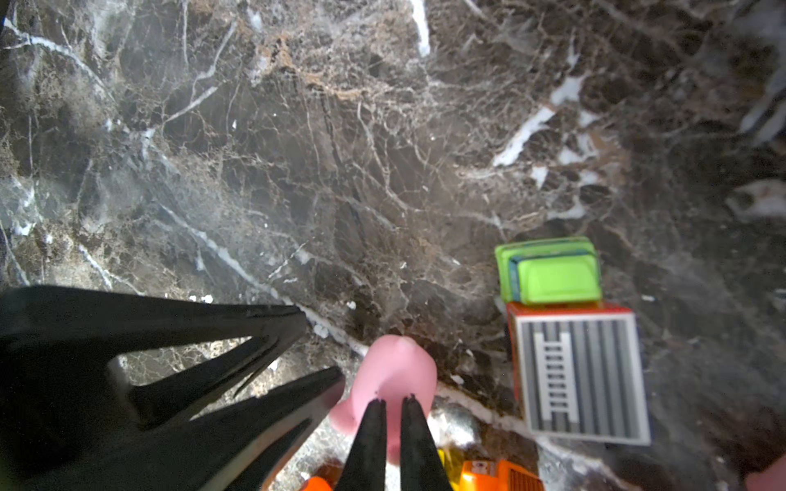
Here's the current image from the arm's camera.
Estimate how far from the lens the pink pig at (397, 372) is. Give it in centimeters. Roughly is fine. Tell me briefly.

10 cm or so.

